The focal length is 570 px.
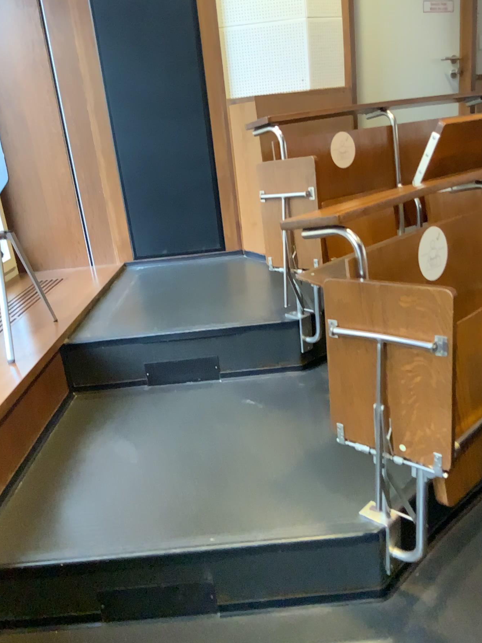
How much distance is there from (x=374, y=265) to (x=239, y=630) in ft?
3.19

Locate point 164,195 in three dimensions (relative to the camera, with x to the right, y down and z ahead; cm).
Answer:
(-46, -75, 341)

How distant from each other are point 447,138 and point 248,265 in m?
1.60

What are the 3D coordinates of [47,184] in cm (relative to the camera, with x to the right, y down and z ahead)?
(-114, -81, 338)

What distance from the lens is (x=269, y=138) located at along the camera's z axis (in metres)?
2.19

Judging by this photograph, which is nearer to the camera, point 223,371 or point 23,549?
point 23,549

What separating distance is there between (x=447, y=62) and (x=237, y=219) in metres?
1.77

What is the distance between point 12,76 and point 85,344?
1.78 meters

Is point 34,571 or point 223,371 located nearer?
point 34,571

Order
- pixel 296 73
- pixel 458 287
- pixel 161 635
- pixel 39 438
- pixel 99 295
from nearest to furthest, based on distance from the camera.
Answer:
pixel 161 635 → pixel 458 287 → pixel 39 438 → pixel 99 295 → pixel 296 73

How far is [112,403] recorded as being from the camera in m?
2.25

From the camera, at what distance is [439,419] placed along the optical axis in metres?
1.23

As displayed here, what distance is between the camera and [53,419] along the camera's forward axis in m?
2.15

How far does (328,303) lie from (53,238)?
8.53ft

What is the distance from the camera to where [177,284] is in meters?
2.97

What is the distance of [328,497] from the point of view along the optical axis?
1.56 metres

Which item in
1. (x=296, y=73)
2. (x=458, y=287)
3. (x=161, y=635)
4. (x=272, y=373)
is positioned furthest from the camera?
(x=296, y=73)

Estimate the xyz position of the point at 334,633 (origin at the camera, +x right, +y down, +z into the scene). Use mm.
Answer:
(229, 763, 1405)

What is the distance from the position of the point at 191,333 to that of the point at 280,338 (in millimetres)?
365

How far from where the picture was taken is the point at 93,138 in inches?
130

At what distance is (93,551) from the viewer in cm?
145

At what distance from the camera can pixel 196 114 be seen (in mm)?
3278

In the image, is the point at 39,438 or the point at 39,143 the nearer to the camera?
the point at 39,438
